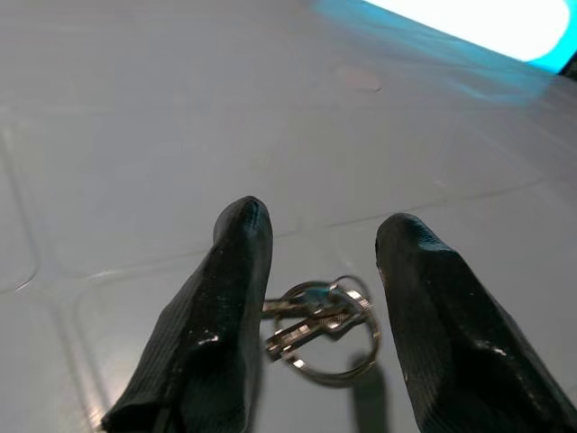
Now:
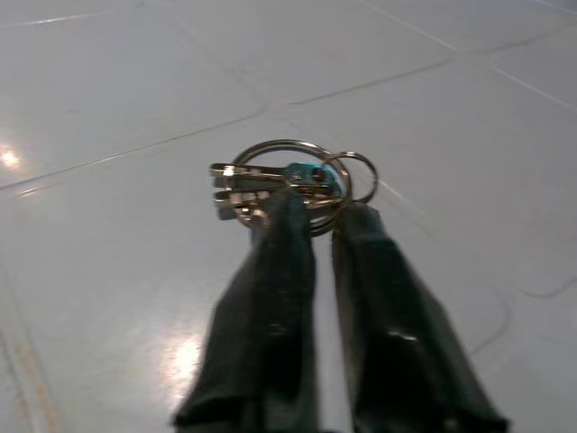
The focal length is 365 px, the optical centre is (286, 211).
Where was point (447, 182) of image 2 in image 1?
hidden
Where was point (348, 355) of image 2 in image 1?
on the gripper
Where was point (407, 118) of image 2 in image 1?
hidden
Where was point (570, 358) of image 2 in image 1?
out of view
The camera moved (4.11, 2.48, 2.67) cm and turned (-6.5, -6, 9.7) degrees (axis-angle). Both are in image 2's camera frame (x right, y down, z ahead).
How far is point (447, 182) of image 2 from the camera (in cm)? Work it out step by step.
Match in image 1: hidden, so can't triangulate
Depth ≈ 13.9 cm
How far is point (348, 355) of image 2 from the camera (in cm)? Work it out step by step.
Match in image 1: it moves with the camera, so can't triangulate
Depth ≈ 7.8 cm
